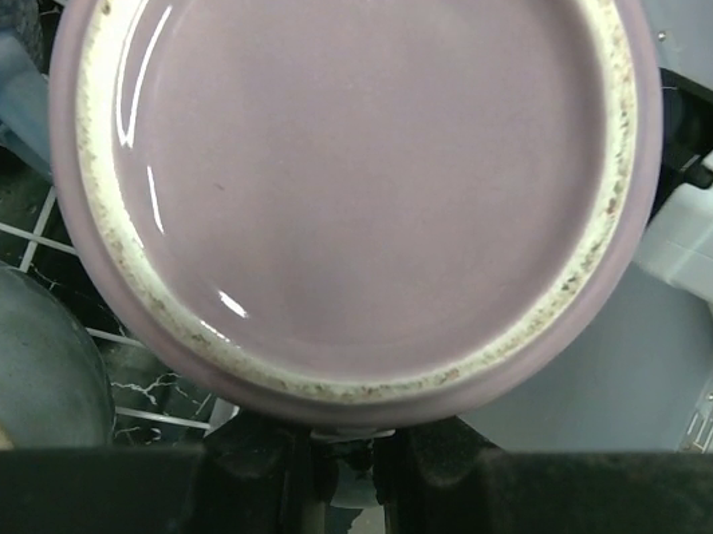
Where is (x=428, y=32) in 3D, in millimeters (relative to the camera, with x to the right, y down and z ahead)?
(10, -34, 76)

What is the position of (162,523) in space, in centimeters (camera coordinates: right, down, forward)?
(-1.1, 1.5, 3.0)

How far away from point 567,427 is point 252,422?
43.1 centimetres

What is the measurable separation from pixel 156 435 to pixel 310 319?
20.9 centimetres

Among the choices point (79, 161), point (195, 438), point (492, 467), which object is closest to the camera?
point (492, 467)

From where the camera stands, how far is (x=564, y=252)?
0.074 metres

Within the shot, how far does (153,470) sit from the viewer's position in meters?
0.033

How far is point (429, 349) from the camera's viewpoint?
7.5 cm

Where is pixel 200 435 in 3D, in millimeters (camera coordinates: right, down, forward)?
(-79, 86, 264)

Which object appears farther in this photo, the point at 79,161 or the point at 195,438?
the point at 195,438

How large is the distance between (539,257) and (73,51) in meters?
0.071

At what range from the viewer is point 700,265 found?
8.57 inches

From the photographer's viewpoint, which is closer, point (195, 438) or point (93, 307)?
point (93, 307)

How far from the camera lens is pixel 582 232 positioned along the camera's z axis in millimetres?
73

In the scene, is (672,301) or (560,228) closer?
(560,228)

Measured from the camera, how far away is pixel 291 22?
0.077 meters

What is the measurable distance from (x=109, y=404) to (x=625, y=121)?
0.131 meters

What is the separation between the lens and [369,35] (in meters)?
0.077

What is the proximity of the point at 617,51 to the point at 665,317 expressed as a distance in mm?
544

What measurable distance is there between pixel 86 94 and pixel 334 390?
5.3 centimetres

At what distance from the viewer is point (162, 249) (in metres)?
0.076

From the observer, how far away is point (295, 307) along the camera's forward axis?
77mm

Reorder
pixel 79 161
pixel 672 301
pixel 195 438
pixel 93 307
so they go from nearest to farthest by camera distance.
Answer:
pixel 79 161 < pixel 93 307 < pixel 195 438 < pixel 672 301
